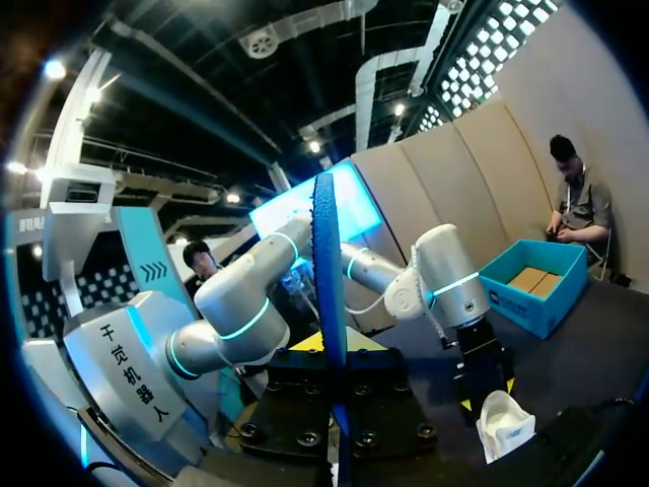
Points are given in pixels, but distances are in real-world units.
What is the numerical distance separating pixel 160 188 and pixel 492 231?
6.761 meters

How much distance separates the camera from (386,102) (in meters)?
5.041

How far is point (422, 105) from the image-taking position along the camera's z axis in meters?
4.932

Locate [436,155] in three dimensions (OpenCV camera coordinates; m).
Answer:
(1.094, -1.053, 2.057)

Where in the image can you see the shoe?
(504, 425)

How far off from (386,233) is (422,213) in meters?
0.487

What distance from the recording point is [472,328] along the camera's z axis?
312 millimetres

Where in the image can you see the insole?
(329, 264)

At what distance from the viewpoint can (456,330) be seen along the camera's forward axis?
1.089 feet

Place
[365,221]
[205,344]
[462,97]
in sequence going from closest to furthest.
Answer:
[205,344] < [365,221] < [462,97]

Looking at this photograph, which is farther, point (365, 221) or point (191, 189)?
point (191, 189)

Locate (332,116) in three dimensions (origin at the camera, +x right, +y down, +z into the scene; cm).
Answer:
(-18.5, -354.1, 488.4)

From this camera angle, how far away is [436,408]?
403 millimetres

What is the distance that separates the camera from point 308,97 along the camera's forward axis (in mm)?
4044

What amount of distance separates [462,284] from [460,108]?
5632 mm

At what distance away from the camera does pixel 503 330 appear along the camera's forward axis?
506mm

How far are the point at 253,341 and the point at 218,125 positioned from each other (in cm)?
495.5

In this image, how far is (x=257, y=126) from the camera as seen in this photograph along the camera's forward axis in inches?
167.02

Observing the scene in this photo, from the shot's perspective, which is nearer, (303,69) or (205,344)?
(205,344)
